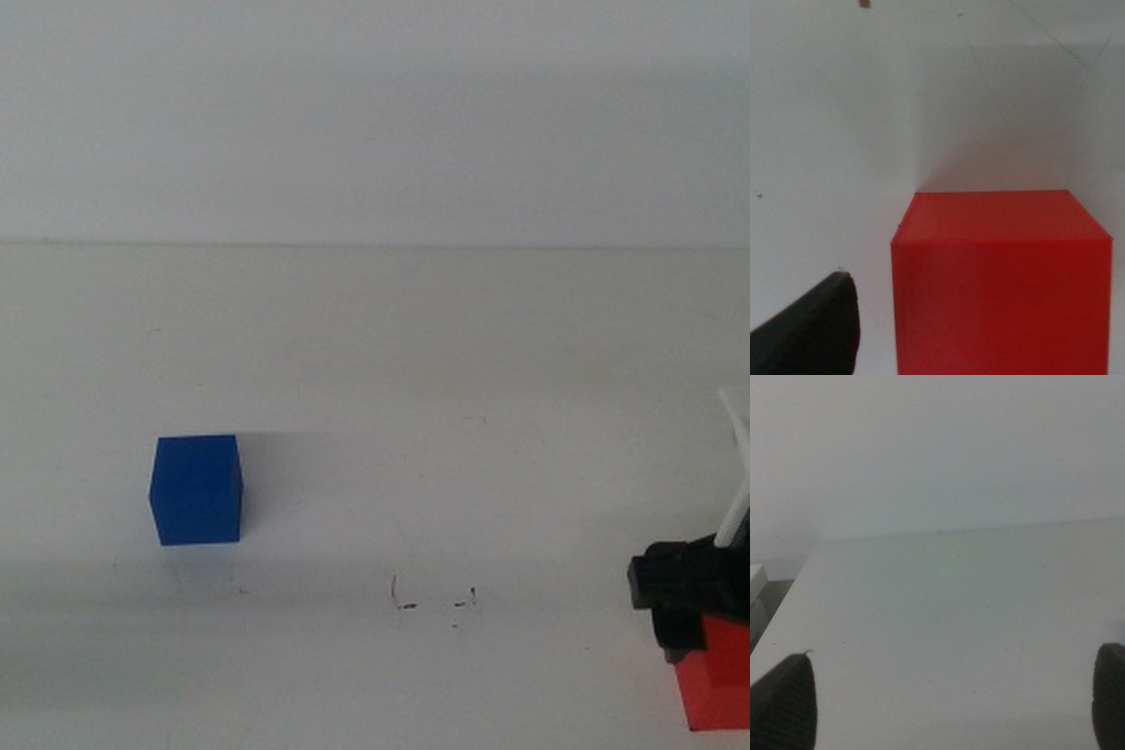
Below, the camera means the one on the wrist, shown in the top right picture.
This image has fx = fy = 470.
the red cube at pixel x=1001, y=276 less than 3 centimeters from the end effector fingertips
yes
